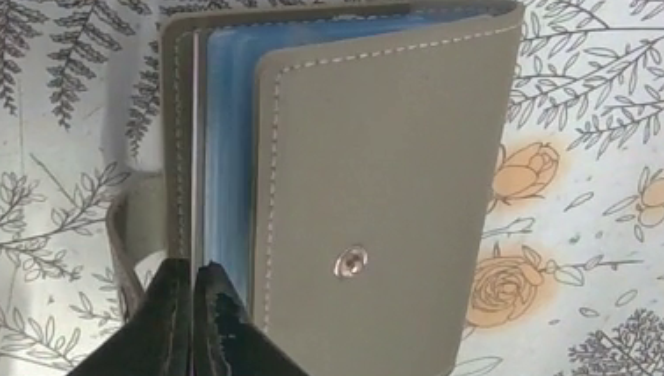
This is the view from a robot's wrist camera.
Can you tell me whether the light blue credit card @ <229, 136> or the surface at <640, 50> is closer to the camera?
The light blue credit card @ <229, 136>

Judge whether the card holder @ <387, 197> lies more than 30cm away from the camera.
Nope

